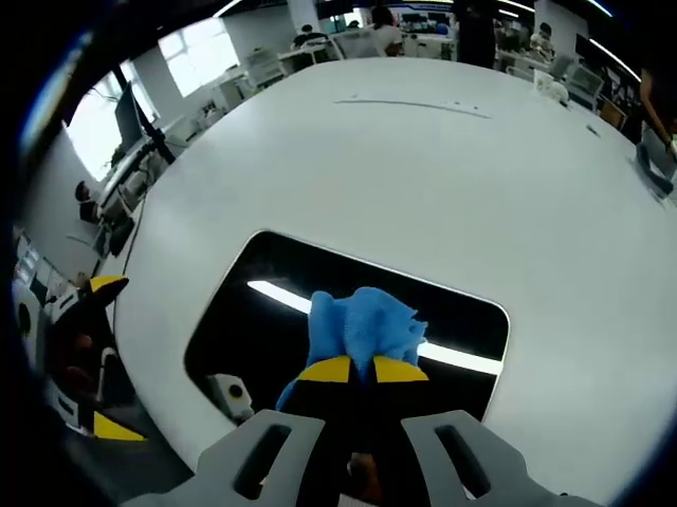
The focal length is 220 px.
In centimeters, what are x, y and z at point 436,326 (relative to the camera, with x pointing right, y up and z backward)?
(5.4, -4.4, -13.1)

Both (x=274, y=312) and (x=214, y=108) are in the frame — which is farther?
(x=214, y=108)

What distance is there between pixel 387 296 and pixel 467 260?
0.252 ft

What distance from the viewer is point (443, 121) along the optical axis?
266mm

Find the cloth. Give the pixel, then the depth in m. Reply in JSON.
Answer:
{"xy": [364, 329], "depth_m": 0.109}

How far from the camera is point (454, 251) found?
0.16 metres

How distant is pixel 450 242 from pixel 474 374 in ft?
0.33

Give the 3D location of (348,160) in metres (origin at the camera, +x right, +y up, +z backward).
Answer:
(-0.004, 0.114, -0.243)

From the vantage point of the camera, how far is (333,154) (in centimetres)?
25.5

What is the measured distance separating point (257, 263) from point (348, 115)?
287mm

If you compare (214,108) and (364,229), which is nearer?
(364,229)

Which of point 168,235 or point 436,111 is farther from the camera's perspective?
point 436,111

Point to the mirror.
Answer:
(285, 317)

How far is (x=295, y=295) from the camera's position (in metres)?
0.16

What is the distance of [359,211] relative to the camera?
197 mm

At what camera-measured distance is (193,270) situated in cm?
20.2

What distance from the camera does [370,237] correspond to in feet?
0.59

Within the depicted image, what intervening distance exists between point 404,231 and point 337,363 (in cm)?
12.0

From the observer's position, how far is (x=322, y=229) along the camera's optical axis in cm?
19.5
